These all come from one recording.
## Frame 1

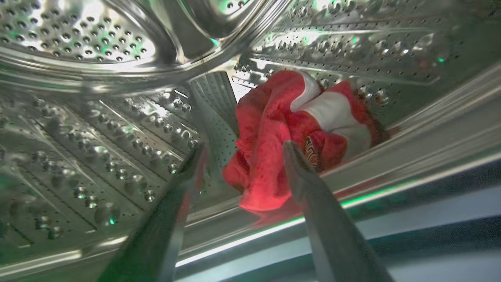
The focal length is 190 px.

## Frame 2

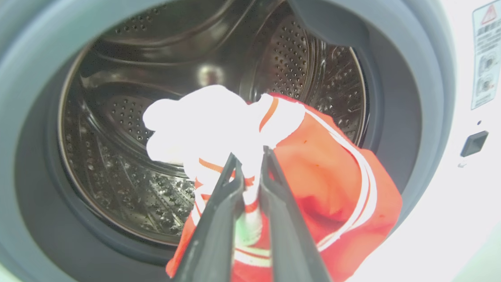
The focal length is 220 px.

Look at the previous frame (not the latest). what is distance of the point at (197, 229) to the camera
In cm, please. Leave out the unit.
15.5
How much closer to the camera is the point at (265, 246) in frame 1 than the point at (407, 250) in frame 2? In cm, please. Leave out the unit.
12.0
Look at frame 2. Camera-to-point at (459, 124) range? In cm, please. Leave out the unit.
16.1
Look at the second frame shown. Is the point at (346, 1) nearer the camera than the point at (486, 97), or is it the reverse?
point at (346, 1)
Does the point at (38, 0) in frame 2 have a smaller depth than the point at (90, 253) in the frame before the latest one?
Yes.
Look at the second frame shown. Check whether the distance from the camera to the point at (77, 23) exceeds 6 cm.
Yes.
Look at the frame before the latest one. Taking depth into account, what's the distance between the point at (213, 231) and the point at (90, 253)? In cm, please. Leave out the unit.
8.8
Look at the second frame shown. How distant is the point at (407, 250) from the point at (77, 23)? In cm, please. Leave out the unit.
35.6
